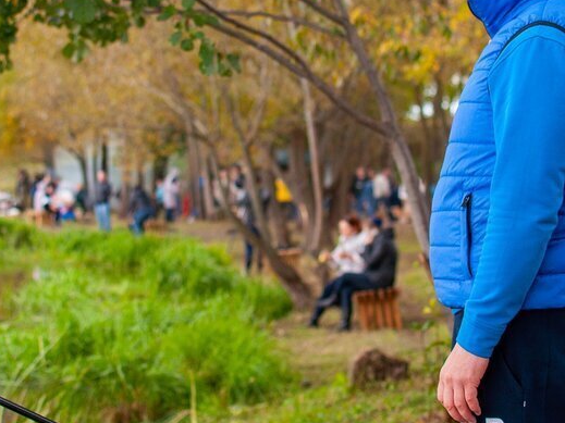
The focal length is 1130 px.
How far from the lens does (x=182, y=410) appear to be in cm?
827

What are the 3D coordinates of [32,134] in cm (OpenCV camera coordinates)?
(-831, -257, 3686)

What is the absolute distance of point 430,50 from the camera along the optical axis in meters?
12.9

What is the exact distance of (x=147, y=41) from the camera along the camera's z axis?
16.2 metres

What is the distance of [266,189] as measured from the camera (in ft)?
79.9

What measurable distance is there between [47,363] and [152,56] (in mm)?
7865

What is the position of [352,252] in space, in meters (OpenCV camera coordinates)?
(0.79, 0.47, 13.05)

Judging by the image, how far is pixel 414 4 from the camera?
15.6 metres

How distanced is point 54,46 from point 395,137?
617 inches

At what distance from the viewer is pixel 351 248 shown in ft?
43.0

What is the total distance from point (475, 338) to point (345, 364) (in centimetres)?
737

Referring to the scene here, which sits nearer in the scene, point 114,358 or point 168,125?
point 114,358

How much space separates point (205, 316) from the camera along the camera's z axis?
11.1m

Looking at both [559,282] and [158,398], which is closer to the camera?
[559,282]

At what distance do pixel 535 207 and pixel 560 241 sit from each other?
160 millimetres

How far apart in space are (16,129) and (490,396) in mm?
39075

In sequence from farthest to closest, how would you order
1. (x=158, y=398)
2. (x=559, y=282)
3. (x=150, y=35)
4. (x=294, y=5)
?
(x=150, y=35)
(x=294, y=5)
(x=158, y=398)
(x=559, y=282)

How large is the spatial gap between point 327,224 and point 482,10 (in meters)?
20.0

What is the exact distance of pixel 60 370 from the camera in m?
8.45

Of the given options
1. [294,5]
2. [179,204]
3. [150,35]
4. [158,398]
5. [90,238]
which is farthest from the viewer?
[179,204]

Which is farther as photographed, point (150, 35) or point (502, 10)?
point (150, 35)

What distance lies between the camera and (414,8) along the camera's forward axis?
1507 centimetres

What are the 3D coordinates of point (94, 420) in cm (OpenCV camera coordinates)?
(-132, 147, 785)
